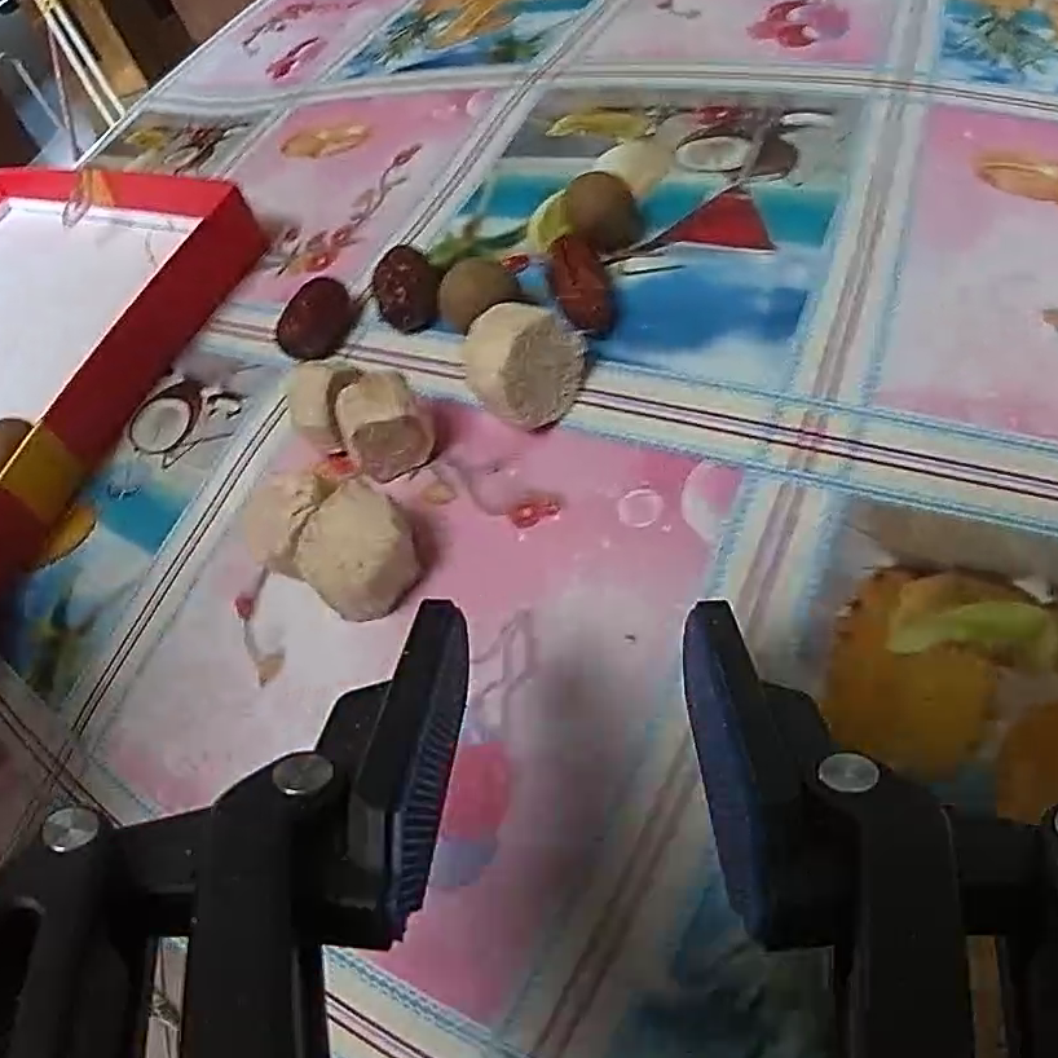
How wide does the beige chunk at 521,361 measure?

Something like 3.0cm.

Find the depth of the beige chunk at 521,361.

The beige chunk at 521,361 sits about 18.0cm away.

